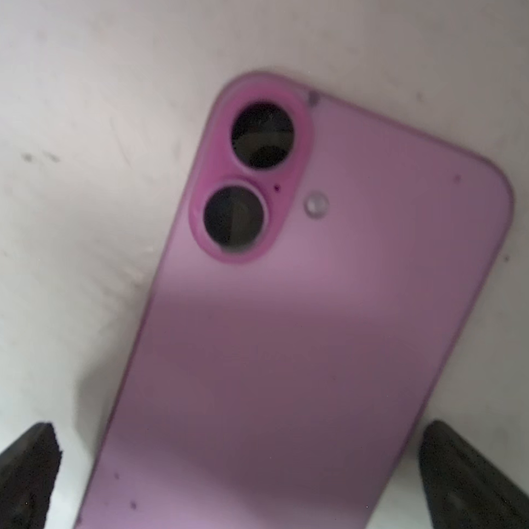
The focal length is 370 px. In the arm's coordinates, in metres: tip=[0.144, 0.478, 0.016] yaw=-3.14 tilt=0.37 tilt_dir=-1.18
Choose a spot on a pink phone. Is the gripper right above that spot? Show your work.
Pink phone: at (340, 227)
Spot straight below the gripper: (235, 435)
Offset right in the picture ≈ 0.025 m
Offset up in the picture ≈ 0.051 m
Picture right, in the arm's axes = (cos(yaw), sin(yaw)) = (cos(-3.14), sin(-3.14)) = (-1.000, -0.002)
Picture up, in the arm's axes = (-sin(yaw), cos(yaw)) = (0.002, -1.000)
Move = offset right * picture right + offset up * picture up = 0.025 * (-1.000, -0.002) + 0.051 * (0.002, -1.000) = (-0.025, -0.051) m
New position = tip + move = (0.144, 0.478) + (-0.025, -0.051) = (0.119, 0.427) m
Distance to move = sqrt((-0.025)^2 + (-0.051)^2) = 0.057 m
Lined up (within 0.02 m)? 0.057 >= 0.02, so no
